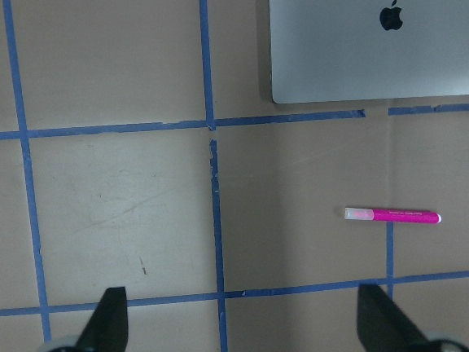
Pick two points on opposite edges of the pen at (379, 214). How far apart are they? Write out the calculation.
Physical size ≈ 13.6 cm
Edges: (344, 213), (441, 217)
Apparent size = √((441 - 344)² + (217 - 213)²) = 97 px
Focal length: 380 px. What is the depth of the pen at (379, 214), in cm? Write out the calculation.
Depth = focal length · physical size / apparent size = 380 · 13.6 / 97 = 53.3 cm
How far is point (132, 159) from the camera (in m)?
0.496
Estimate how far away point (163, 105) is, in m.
0.490
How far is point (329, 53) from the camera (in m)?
0.484
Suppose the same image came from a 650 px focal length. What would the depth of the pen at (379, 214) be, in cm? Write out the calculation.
Depth = focal length · physical size / apparent size = 650 · 13.6 / 97 = 91.1 cm
